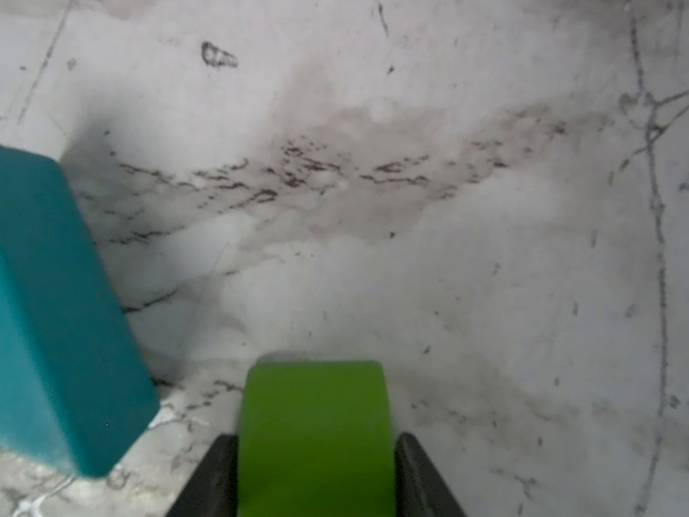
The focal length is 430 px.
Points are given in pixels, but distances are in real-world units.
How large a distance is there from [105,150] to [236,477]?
2.87 inches

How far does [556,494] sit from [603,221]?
59 mm

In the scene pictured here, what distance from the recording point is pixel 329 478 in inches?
3.39

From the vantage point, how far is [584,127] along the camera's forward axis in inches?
3.88

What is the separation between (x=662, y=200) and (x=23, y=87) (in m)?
0.148

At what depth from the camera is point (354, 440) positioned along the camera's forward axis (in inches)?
3.45

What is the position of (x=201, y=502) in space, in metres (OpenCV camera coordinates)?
(-0.025, 0.039, 0.076)

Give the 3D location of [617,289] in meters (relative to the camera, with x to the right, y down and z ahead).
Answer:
(0.061, 0.006, 0.102)

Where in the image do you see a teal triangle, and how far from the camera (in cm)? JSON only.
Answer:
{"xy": [5, 308], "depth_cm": 6.6}

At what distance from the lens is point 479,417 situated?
10.3 centimetres

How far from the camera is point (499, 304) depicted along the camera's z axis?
0.101m

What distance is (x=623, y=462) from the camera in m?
0.105

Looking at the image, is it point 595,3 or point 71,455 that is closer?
point 71,455

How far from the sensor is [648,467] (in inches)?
4.16

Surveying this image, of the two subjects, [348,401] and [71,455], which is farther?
[348,401]

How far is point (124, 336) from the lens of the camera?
0.299 ft

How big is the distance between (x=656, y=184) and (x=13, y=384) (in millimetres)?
133
